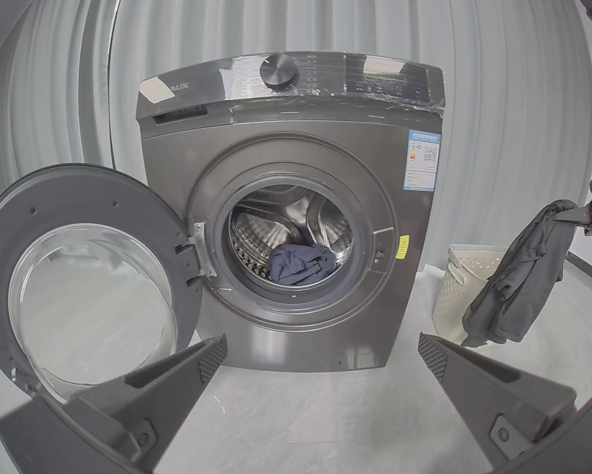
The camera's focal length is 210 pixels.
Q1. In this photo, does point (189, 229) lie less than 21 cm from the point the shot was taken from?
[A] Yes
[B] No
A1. B

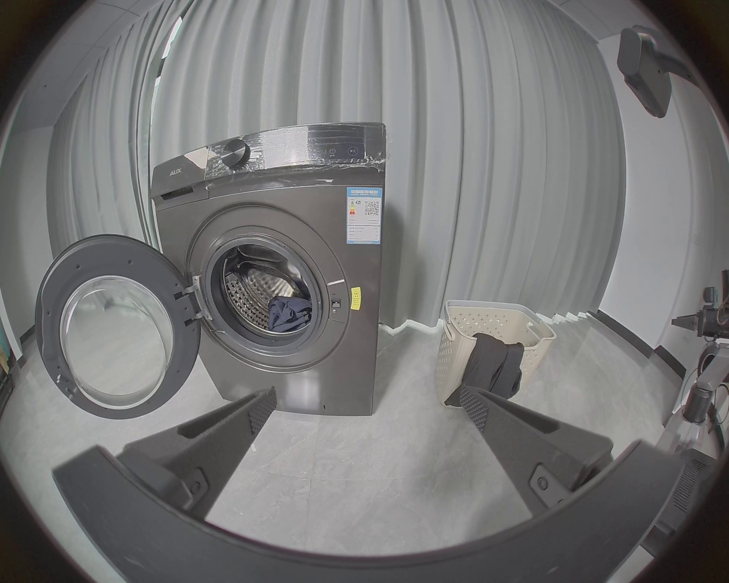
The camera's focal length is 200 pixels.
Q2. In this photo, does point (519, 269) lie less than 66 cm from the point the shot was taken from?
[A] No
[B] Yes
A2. A

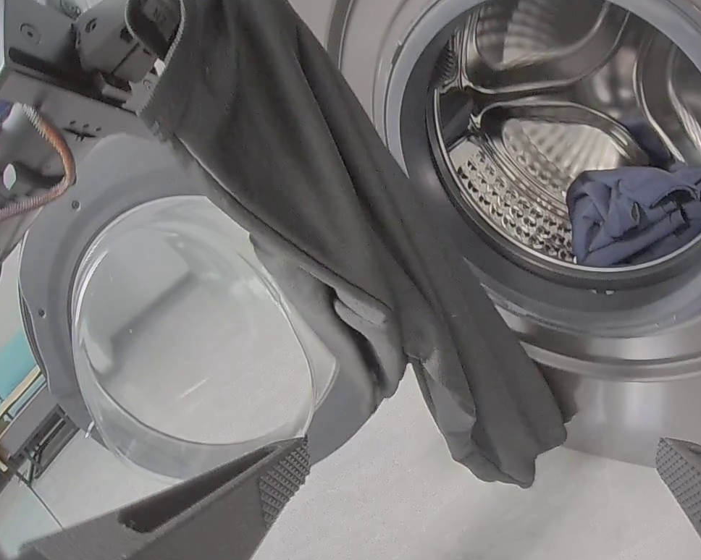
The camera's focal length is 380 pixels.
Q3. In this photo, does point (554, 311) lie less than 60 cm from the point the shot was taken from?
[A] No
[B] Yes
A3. B

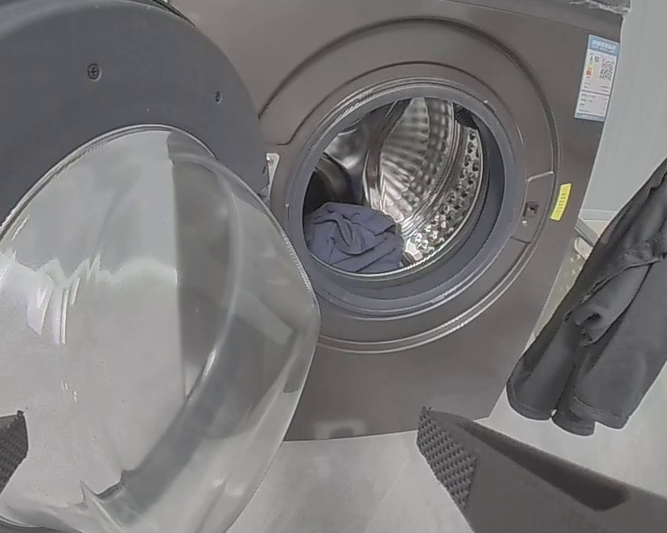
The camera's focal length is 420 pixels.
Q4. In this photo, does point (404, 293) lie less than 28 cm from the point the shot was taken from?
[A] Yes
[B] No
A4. B

